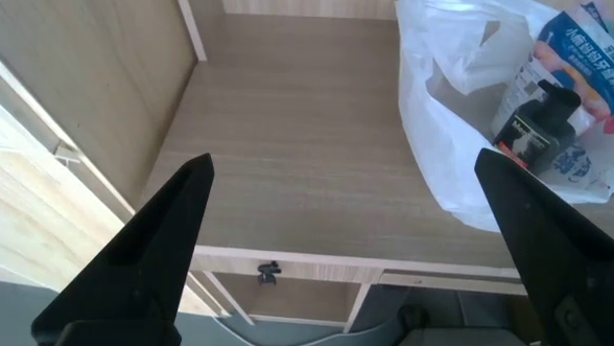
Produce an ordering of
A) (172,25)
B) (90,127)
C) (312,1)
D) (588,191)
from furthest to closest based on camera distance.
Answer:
(312,1) > (172,25) > (90,127) > (588,191)

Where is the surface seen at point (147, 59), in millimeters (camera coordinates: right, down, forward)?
(-214, -152, 470)

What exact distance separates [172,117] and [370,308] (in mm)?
797

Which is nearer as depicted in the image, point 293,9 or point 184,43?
point 184,43

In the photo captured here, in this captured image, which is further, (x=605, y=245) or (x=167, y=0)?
(x=167, y=0)

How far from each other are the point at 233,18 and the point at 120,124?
1.119 feet

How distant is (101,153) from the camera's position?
40.5 centimetres

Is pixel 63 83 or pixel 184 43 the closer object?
pixel 63 83

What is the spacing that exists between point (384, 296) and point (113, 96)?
0.916 m

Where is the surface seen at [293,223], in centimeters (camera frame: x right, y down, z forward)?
(-1.6, 6.1, 41.9)

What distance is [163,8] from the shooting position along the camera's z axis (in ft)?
1.598

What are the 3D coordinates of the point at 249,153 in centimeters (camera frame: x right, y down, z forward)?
(-8.0, -2.6, 48.0)

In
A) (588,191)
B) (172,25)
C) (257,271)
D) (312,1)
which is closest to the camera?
(588,191)

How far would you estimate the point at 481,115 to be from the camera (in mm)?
506

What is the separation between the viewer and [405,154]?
18.82 inches

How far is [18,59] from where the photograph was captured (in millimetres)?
292

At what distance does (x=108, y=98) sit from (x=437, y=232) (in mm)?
416

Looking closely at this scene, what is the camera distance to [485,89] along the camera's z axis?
0.497 meters

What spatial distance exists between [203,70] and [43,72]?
281mm

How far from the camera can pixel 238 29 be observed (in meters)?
0.642

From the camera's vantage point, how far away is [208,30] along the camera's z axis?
0.586m

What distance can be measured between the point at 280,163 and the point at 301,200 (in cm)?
6.4

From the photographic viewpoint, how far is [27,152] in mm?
350
